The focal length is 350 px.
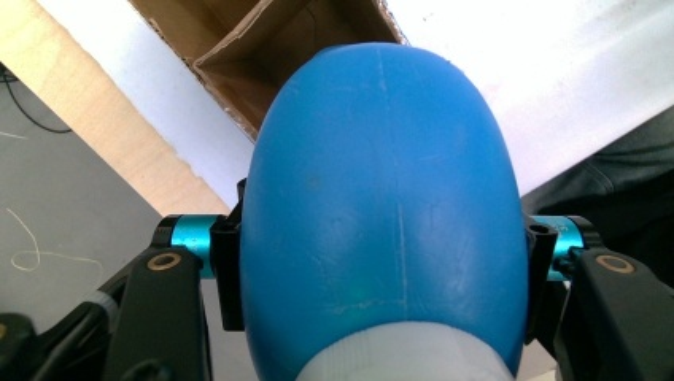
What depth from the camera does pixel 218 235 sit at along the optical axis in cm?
8.3

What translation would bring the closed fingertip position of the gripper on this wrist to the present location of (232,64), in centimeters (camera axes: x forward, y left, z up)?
(13.1, 8.4, 9.7)

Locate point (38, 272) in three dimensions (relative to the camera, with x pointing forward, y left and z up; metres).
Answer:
(1.118, 0.975, -0.267)

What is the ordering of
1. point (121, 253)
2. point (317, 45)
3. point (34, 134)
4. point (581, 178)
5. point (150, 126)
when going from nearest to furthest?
1. point (317, 45)
2. point (150, 126)
3. point (581, 178)
4. point (34, 134)
5. point (121, 253)

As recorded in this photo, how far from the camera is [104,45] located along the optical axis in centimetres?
32.6

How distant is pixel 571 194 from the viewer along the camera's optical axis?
51.8cm

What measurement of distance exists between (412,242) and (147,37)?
360mm

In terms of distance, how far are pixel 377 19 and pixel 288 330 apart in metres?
0.18

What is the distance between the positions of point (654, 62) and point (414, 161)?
1.367 feet

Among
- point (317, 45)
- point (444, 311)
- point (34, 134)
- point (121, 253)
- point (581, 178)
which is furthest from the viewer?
point (121, 253)

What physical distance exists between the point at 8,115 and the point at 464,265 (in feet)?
4.22

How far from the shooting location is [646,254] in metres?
0.43

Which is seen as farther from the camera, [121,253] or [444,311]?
[121,253]

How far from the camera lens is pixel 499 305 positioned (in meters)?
0.07

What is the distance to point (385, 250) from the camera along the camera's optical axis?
0.209 feet

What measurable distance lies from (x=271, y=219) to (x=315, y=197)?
11 millimetres

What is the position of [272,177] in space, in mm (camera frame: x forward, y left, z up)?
(72, 13, 3)

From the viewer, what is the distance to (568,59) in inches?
13.18

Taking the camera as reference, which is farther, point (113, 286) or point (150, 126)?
point (150, 126)

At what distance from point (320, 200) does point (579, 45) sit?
38.1 centimetres

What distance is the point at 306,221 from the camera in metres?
0.07

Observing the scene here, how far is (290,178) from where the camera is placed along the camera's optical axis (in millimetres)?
70

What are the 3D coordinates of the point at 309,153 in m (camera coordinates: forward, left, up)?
(0.070, 0.006, 0.008)

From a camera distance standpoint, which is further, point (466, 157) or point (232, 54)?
point (232, 54)

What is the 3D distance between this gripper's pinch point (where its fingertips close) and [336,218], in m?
0.05

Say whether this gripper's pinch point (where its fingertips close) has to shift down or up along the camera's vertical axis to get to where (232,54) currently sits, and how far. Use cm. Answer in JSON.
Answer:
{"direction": "up", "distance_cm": 9.4}

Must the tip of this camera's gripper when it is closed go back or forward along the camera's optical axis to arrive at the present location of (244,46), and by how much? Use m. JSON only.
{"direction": "forward", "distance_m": 0.106}
